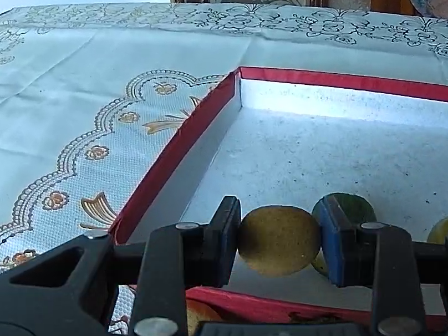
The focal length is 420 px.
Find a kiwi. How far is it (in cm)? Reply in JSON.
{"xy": [278, 239], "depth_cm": 12.8}
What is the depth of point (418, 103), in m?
0.300
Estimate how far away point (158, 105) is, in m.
0.340
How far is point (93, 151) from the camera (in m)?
0.279
